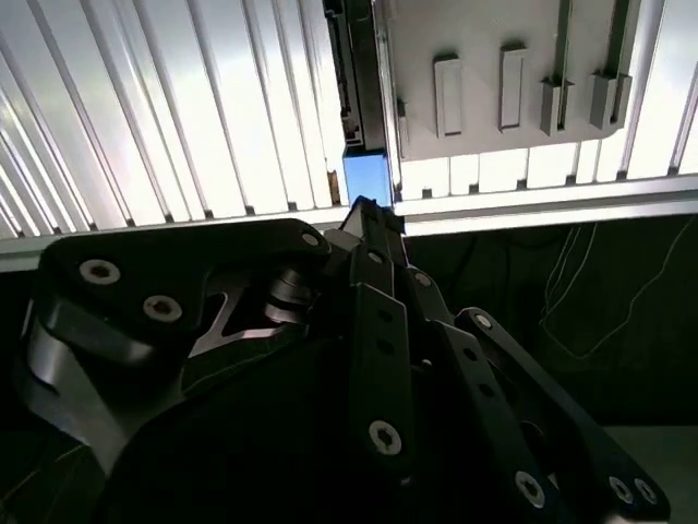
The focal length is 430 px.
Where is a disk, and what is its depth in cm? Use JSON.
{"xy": [365, 176], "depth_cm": 20.1}
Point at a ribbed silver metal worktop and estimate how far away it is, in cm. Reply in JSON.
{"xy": [165, 121], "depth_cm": 35.4}
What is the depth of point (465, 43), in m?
0.300
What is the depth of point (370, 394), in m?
0.070
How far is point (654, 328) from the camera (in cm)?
146.6
